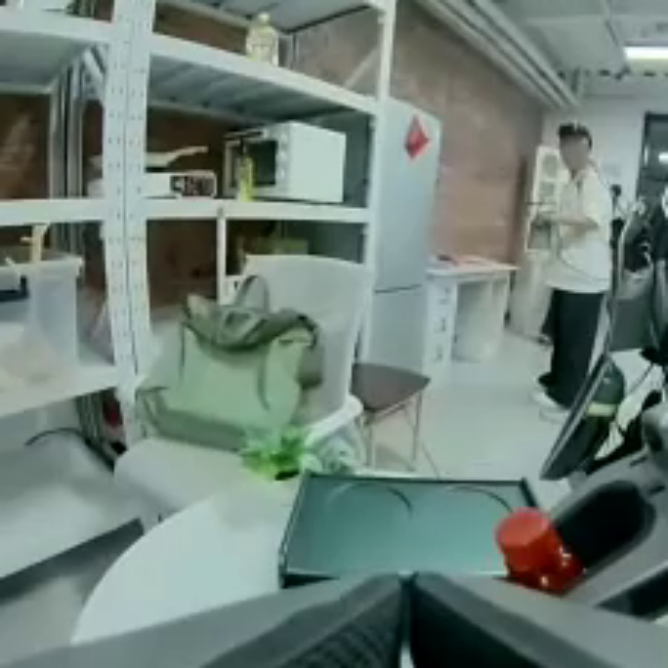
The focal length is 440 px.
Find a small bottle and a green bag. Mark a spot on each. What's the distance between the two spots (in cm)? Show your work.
Small bottle: pixel (537, 561), depth: about 21.0 cm
Green bag: pixel (244, 358), depth: about 112.0 cm
Difference in the image plane: about 48.6 cm
Depth difference = 112.0 - 21.0 = 91.0 cm
Distance = sqrt(difference in the image plane^2 + depth difference^2) = sqrt(48.6^2 + 91.0^2) = 103.2 cm
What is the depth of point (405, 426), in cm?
218.0
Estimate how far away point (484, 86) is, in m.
3.357
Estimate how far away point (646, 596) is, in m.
0.179
